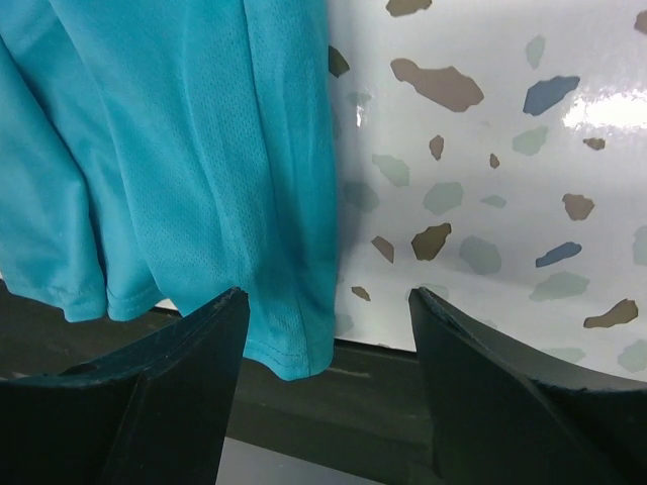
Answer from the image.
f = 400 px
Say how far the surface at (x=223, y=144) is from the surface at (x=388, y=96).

Approximately 6.1 centimetres.

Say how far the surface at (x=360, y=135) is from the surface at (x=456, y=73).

Approximately 3.9 centimetres.

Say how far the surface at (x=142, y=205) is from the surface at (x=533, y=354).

Approximately 14.9 centimetres.

